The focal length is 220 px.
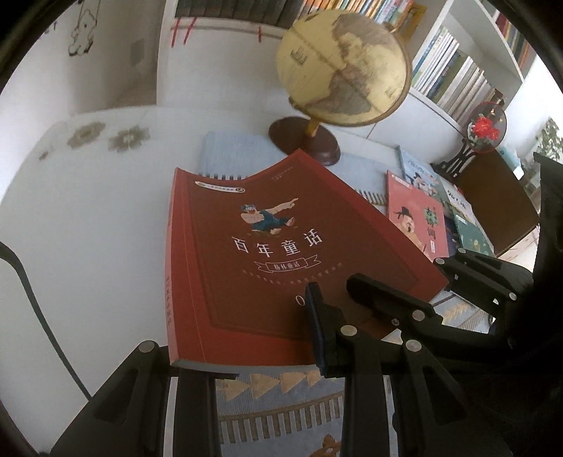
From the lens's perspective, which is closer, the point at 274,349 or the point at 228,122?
the point at 274,349

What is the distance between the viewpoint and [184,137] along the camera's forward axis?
295 mm

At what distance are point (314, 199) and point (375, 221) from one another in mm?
62

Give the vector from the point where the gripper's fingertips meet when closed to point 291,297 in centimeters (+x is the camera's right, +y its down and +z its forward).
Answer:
(0.8, 0.3, -0.7)

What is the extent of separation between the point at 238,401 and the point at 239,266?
0.128 m

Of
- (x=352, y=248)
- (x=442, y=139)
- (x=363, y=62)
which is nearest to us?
(x=352, y=248)

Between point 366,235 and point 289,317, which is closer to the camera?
point 289,317

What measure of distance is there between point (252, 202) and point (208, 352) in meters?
0.155

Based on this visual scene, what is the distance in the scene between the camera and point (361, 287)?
4.51 inches

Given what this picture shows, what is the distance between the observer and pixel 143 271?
18.1cm

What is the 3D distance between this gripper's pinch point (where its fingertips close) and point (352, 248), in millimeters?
60

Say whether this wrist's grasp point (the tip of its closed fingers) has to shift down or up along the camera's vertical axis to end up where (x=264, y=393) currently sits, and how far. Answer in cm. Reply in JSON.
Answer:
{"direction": "down", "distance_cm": 10.7}

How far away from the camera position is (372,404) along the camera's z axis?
0.041 m

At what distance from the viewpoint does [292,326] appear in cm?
10.5

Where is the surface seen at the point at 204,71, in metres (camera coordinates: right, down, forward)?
(-0.136, -0.297, 0.293)

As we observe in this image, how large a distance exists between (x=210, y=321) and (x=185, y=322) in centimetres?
1.2

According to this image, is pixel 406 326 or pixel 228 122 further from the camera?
pixel 228 122

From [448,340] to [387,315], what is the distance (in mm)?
37

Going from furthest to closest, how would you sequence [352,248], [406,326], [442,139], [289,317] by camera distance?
[442,139] → [352,248] → [289,317] → [406,326]

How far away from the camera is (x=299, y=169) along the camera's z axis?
225mm

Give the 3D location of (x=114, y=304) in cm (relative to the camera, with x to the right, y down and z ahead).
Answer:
(-15.7, 6.7, 15.4)

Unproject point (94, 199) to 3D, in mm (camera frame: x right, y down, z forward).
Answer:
(-235, -45, 198)

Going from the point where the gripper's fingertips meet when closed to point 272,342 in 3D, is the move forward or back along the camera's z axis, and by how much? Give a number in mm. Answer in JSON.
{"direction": "back", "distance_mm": 41}

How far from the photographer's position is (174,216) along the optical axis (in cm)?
13.3

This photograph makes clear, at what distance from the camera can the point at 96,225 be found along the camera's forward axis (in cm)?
18.5

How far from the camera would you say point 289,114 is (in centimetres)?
40.9

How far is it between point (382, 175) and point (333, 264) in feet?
1.125
